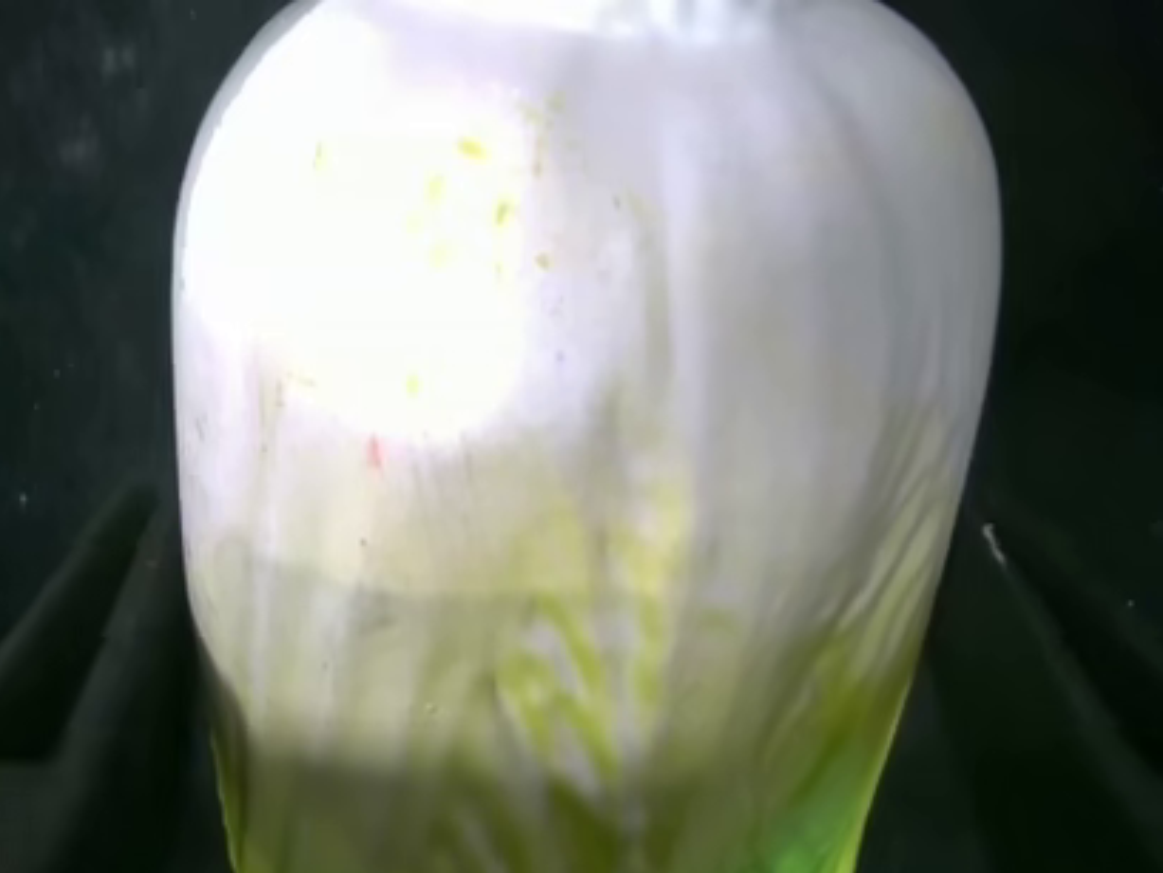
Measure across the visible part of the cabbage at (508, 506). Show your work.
Real span ≈ 7.5 cm
Opposite edges: (183, 506), (956, 506)
Apparent span = 956 - 183 = 773 px
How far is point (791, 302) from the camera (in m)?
0.075
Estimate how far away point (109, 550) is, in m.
0.098
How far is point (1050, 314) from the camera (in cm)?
12.5
